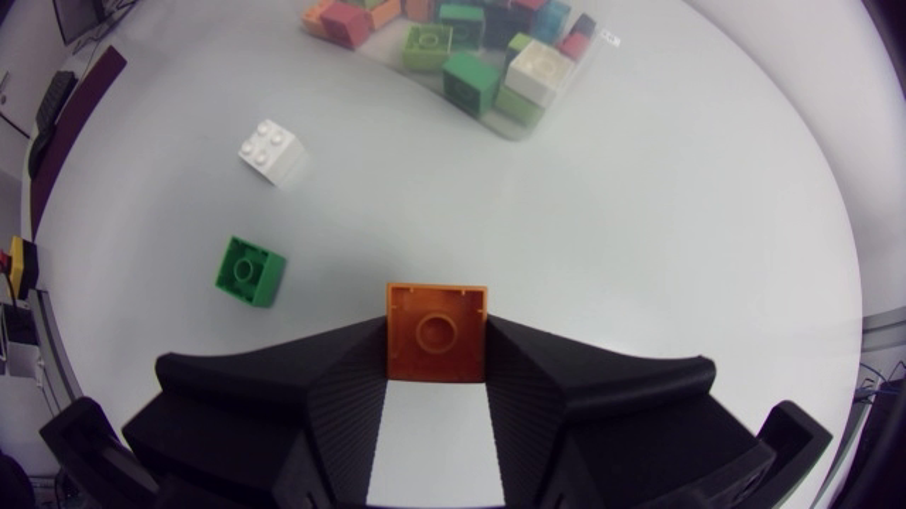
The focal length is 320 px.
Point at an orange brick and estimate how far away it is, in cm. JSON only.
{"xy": [435, 313], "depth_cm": 9.6}
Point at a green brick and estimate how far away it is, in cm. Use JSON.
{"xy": [249, 273], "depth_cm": 16.3}
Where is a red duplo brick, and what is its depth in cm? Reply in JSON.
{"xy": [344, 19], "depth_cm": 18.2}
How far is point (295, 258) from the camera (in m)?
0.177
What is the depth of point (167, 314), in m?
0.165
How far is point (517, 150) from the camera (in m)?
0.195
